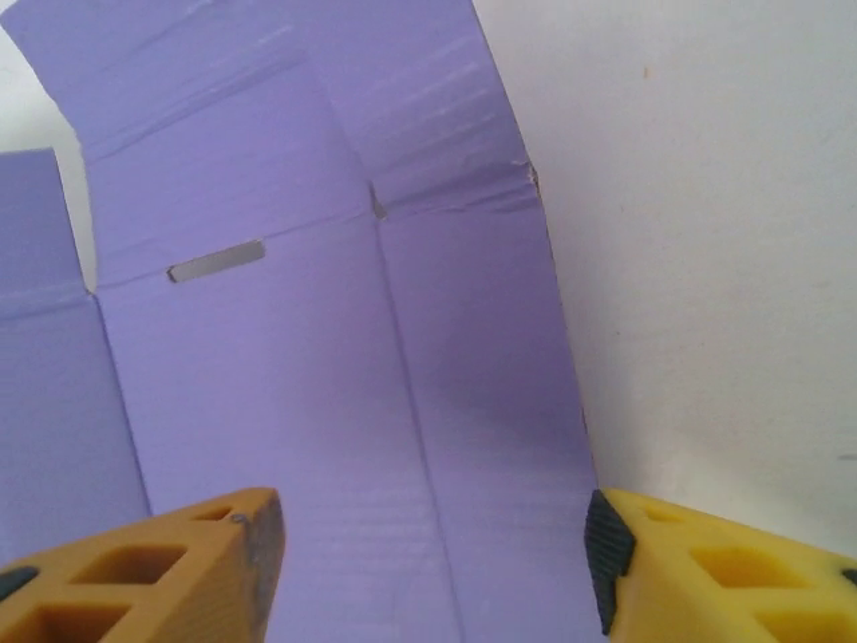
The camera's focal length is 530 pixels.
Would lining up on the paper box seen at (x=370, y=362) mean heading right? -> no
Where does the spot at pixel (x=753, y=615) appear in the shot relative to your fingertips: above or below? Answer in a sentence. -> The spot at pixel (x=753, y=615) appears below the fingertips in the shot.
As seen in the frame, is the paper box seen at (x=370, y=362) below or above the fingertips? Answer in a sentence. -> The paper box seen at (x=370, y=362) appears above the fingertips in the frame.
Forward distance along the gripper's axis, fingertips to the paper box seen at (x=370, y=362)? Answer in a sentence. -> The paper box seen at (x=370, y=362) lies ahead of the gripper tips, along the gripper axis, by 0.061 m.
